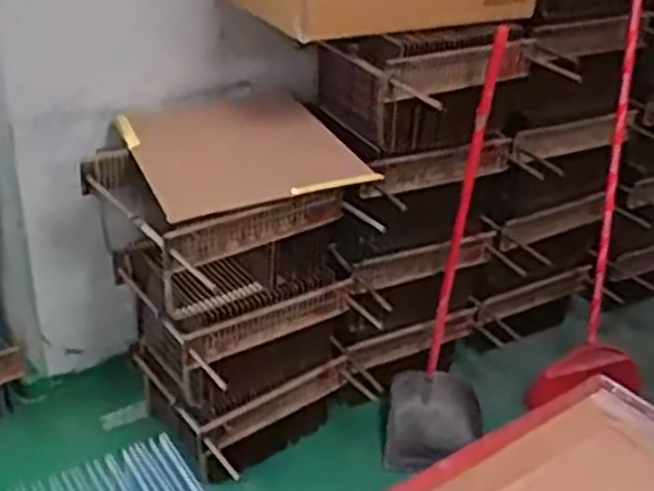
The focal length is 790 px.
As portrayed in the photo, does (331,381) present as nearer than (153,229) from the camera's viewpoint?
No

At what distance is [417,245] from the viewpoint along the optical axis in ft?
6.163

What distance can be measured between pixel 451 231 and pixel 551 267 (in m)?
0.360

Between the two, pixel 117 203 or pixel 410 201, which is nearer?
pixel 117 203

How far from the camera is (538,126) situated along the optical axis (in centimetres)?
184.6

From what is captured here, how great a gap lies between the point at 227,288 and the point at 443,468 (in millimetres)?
619

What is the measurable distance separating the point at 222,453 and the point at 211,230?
22.01 inches

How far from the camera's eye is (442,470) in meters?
1.259

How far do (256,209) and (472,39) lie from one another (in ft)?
1.784

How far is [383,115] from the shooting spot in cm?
167.5

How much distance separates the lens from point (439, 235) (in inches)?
74.10

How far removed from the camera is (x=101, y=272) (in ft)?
6.508

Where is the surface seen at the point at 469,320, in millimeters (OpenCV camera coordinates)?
(370, 194, 2058)

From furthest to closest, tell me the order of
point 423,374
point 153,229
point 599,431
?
point 423,374
point 153,229
point 599,431

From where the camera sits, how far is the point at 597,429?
1311 mm

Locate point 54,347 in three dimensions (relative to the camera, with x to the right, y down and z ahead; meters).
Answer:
(-0.699, 0.262, 2.037)

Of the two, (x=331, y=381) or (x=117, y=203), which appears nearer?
(x=117, y=203)

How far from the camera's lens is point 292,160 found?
1747 mm

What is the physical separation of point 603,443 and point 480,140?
726 mm

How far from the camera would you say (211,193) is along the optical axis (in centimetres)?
172.3

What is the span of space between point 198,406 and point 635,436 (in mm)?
905

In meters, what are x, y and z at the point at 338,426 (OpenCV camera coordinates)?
(0.028, 0.441, 1.930)

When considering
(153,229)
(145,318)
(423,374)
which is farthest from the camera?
(423,374)
